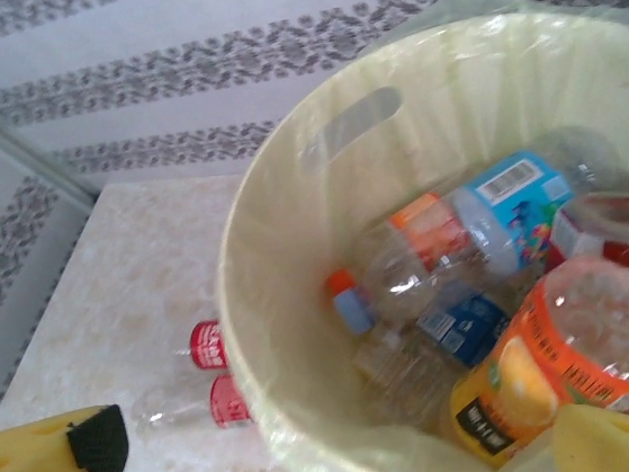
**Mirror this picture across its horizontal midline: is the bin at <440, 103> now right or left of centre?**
right

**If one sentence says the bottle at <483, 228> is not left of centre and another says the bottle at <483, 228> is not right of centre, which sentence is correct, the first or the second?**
the first

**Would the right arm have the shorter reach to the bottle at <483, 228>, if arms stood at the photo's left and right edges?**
yes

